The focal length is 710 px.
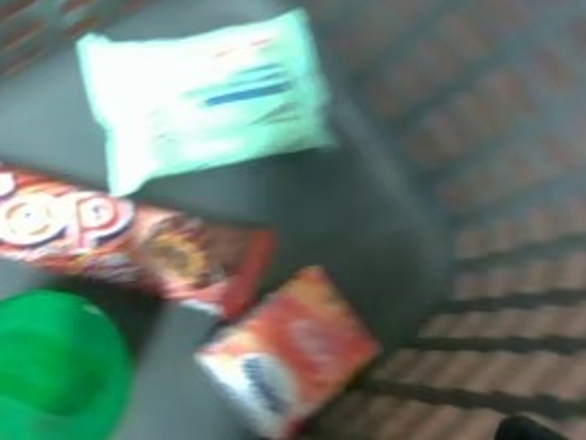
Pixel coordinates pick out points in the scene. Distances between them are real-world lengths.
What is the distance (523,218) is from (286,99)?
0.135 meters

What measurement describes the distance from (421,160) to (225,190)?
4.39 inches

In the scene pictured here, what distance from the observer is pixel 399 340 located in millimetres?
397

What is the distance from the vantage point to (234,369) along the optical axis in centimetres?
33.9

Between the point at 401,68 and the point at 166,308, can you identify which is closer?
the point at 166,308

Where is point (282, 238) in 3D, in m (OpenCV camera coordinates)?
(-0.008, 0.010, 0.392)

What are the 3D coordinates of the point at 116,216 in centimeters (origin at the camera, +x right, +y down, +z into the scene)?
(-8.8, -0.2, 34.4)

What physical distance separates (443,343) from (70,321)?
189 millimetres

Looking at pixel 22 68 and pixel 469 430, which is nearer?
pixel 469 430

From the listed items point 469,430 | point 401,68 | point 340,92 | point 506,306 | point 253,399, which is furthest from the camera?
point 340,92

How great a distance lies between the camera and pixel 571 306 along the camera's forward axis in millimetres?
328

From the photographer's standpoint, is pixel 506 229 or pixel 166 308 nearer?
pixel 166 308

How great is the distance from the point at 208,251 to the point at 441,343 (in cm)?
12.2

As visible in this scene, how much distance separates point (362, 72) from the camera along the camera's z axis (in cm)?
40.8

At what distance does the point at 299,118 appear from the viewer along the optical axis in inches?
15.59

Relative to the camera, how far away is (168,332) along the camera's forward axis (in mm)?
357

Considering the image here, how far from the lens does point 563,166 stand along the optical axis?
356 millimetres

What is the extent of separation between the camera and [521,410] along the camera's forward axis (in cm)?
27.6

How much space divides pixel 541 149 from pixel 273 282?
0.469 ft

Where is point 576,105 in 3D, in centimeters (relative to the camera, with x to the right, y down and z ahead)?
(11.9, -5.0, 33.4)

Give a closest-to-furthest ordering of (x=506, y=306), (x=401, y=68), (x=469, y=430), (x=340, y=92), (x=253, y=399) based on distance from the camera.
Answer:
(x=469, y=430)
(x=253, y=399)
(x=506, y=306)
(x=401, y=68)
(x=340, y=92)

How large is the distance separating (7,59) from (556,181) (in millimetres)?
268

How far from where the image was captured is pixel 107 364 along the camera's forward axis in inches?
10.32
